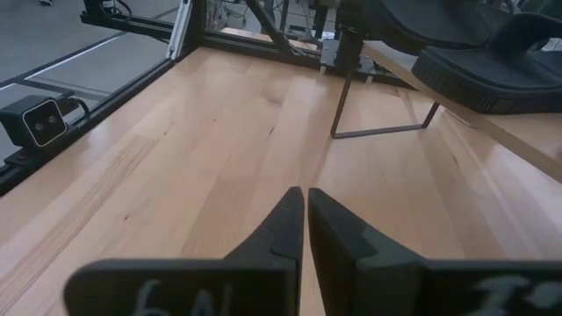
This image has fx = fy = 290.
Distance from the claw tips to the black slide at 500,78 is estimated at 207 millimeters.
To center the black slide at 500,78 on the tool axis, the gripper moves 158 millimeters right and 37 millimeters up.
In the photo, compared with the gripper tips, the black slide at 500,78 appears higher.
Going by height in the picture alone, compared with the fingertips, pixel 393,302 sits lower.
